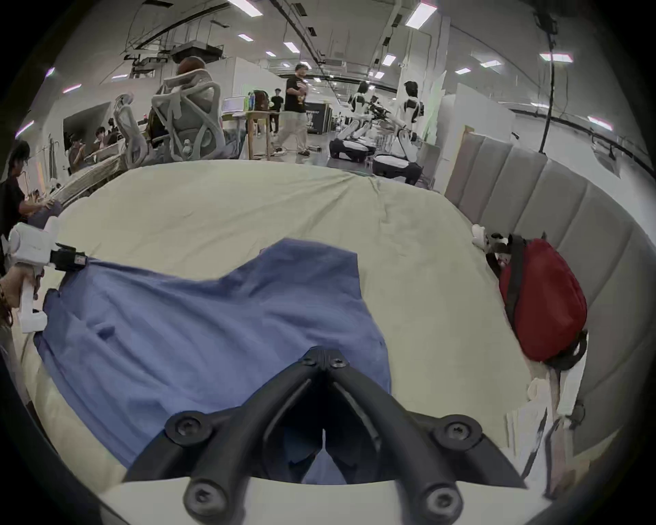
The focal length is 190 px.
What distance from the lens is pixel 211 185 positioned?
1.756ft

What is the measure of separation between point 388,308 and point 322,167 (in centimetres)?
73.8

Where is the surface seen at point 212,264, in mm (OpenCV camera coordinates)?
(-190, 3, 283)

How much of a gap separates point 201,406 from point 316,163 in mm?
3284

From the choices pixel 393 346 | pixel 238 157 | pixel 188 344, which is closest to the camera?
pixel 188 344

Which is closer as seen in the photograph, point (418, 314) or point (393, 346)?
point (393, 346)

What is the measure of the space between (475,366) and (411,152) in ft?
9.568

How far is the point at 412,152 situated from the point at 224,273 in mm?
2945

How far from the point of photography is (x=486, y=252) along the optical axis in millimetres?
425

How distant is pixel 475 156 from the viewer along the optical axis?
0.564 metres

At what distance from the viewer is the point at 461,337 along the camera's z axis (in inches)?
9.70

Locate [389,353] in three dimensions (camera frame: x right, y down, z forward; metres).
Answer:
(0.077, 0.115, 0.221)

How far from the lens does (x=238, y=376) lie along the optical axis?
161mm

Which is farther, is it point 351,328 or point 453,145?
point 453,145

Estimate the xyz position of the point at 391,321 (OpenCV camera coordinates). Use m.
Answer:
(0.089, 0.083, 0.258)

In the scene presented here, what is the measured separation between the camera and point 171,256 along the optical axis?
0.278m

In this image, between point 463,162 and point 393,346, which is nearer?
point 393,346

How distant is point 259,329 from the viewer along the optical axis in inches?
7.92

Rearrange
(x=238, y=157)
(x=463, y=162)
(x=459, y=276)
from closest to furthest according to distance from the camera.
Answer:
(x=459, y=276)
(x=463, y=162)
(x=238, y=157)

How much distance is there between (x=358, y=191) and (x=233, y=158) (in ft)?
4.125

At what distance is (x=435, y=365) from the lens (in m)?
0.211

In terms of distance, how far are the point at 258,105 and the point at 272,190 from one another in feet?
5.534

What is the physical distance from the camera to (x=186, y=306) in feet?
0.705
